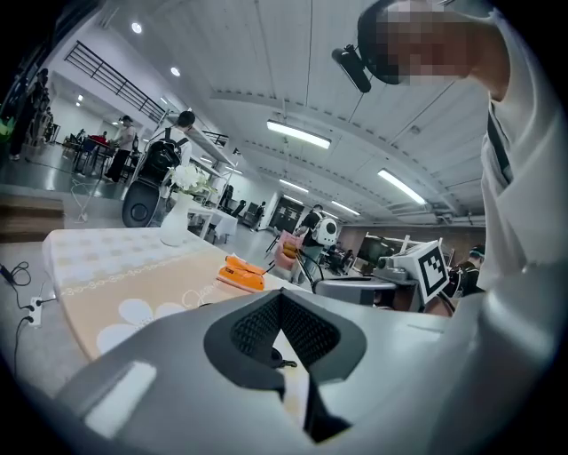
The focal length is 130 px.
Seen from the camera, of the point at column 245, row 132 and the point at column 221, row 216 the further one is the point at column 245, row 132.
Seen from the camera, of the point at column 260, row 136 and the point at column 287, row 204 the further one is the point at column 287, row 204.
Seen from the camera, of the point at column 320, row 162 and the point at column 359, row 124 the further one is the point at column 320, row 162.
